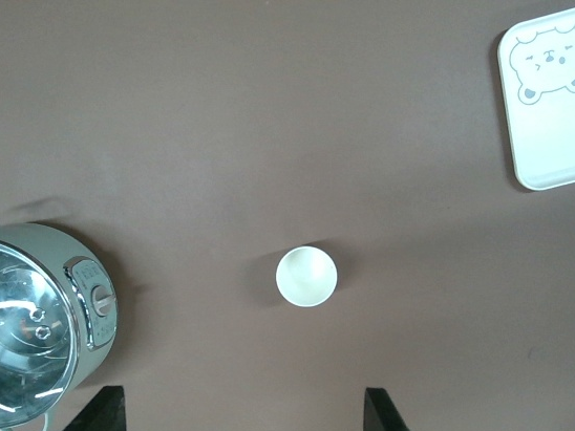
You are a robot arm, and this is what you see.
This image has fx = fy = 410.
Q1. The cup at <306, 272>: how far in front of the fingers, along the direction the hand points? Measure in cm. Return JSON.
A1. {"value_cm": 36.1}

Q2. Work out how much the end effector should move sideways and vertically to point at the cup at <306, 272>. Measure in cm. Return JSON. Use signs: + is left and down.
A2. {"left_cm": -5.7, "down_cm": -1.0}

